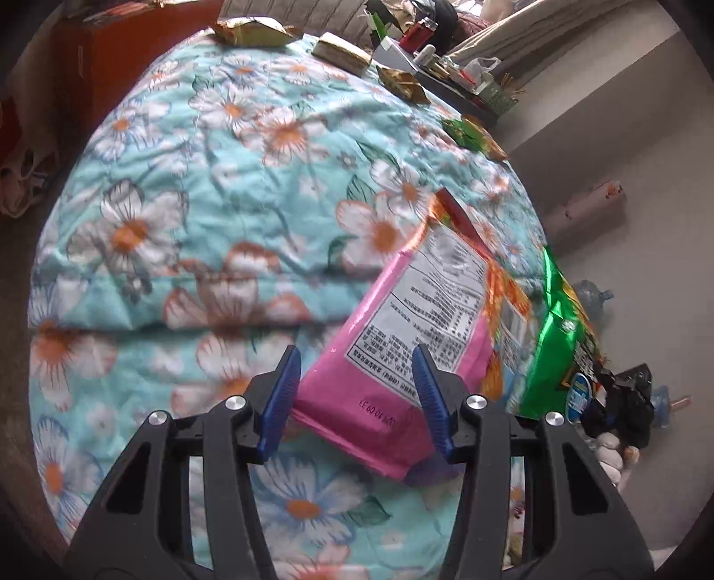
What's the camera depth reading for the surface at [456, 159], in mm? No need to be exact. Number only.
293

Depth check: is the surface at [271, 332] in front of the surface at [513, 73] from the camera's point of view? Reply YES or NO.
YES

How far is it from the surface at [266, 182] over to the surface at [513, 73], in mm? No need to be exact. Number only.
1604

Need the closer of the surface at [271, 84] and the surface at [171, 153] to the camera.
surface at [171, 153]

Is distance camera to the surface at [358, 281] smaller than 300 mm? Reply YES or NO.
YES

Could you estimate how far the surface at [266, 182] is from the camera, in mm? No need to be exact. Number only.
151

